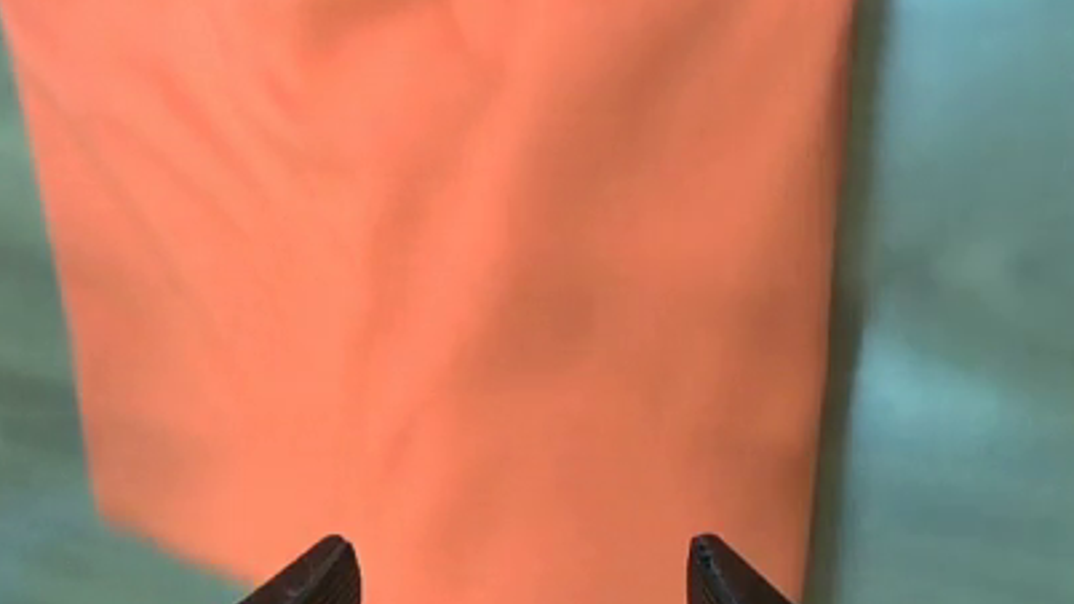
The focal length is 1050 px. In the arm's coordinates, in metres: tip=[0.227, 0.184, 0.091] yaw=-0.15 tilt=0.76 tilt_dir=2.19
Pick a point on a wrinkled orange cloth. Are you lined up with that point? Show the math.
Wrinkled orange cloth: at (431, 81)
Spot straight below the gripper: (729, 413)
Error right in the picture ≈ -0.071 m
Error up in the picture ≈ 0.060 m
Picture right, in the arm's axes = (cos(yaw), sin(yaw)) = (cos(-0.15), sin(-0.15)) = (0.989, -0.149)
Picture up, in the arm's axes = (-sin(yaw), cos(yaw)) = (0.149, 0.989)
Move = error right * picture right + error up * picture up = -0.071 * (0.989, -0.149) + 0.060 * (0.149, 0.989) = (-0.061, 0.070) m
New position = tip + move = (0.227, 0.184) + (-0.061, 0.070) = (0.166, 0.254) m
Distance to move = sqrt((-0.061)^2 + 0.070^2) = 0.093 m
Lined up (within 0.02 m)? 0.093 >= 0.02, so no
